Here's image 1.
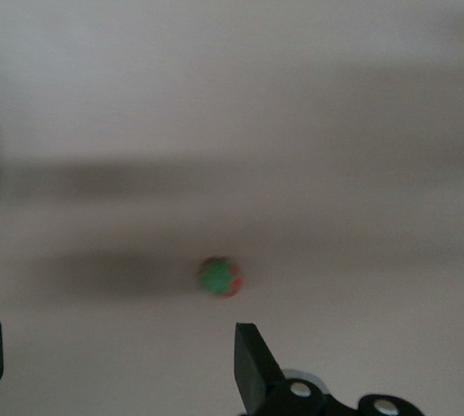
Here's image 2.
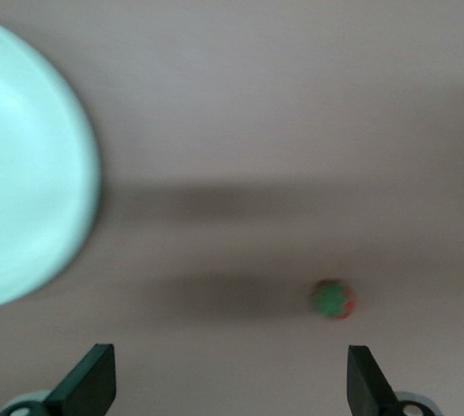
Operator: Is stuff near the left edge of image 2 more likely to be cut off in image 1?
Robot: Yes.
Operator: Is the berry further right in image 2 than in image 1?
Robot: Yes.
